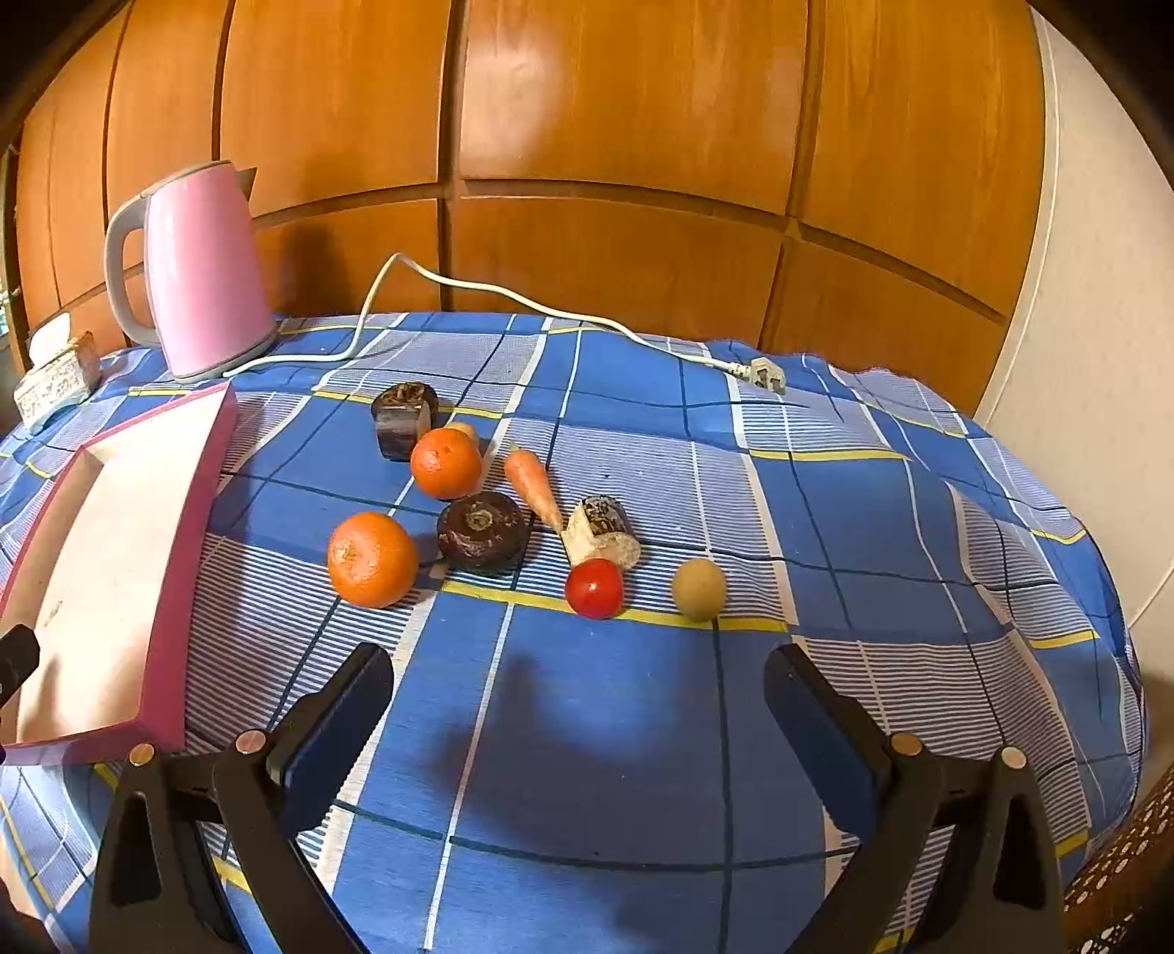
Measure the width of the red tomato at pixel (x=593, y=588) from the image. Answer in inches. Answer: 1.0
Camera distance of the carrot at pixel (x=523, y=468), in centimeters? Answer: 24.9
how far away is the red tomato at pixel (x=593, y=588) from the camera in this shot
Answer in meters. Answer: 0.184
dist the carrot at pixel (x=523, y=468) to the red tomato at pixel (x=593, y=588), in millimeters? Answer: 93
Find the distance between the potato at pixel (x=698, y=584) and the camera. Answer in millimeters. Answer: 191
